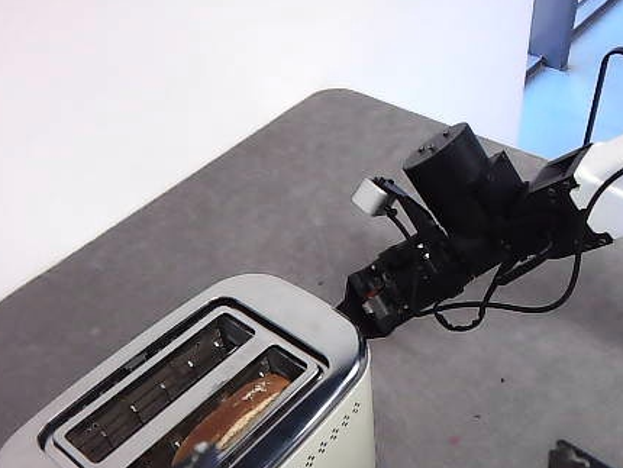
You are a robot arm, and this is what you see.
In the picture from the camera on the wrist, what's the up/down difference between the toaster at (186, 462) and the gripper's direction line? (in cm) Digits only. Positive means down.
-0.8
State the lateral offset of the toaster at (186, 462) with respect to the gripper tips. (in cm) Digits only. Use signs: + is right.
-3.6
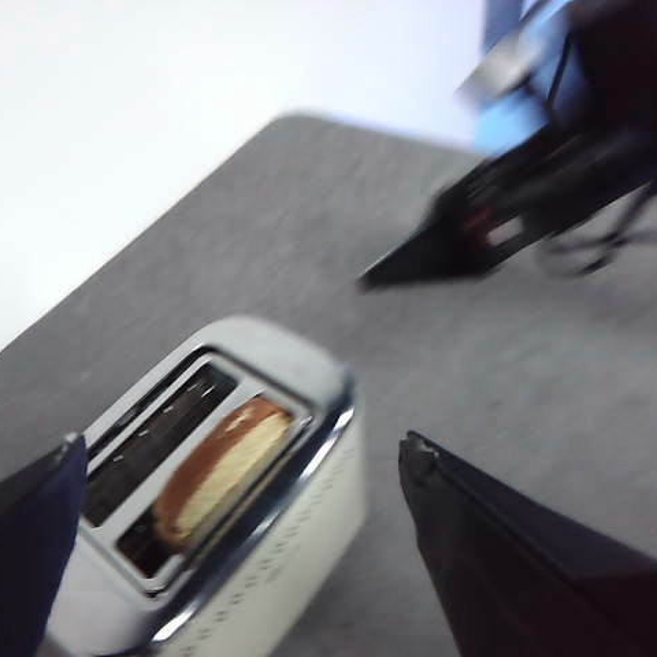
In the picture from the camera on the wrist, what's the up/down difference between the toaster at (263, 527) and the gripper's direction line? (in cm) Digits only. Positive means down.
17.4
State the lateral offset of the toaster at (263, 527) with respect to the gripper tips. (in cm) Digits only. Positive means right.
1.2
